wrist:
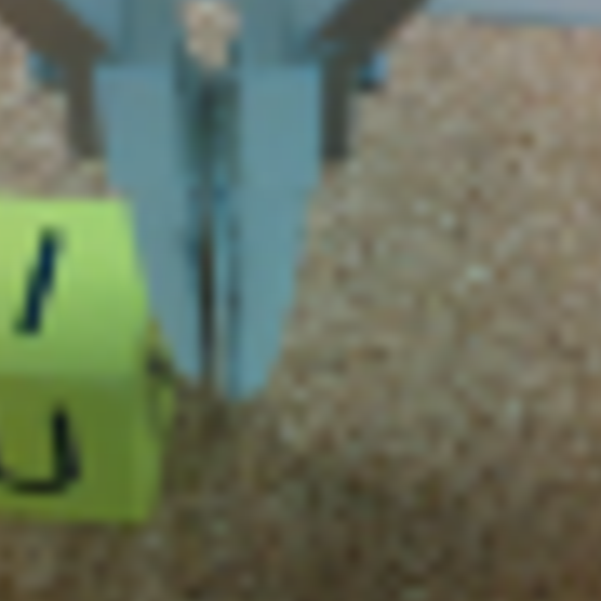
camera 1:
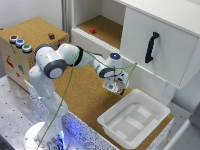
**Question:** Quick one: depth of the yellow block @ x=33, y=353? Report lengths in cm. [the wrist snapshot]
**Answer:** about 18.5 centimetres

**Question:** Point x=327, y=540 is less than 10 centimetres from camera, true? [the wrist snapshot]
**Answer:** no

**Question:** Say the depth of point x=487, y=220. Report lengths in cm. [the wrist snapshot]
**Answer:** about 25.8 centimetres

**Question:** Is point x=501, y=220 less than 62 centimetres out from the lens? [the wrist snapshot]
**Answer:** yes

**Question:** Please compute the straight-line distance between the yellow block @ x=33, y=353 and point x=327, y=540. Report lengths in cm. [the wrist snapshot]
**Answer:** about 5.6 centimetres

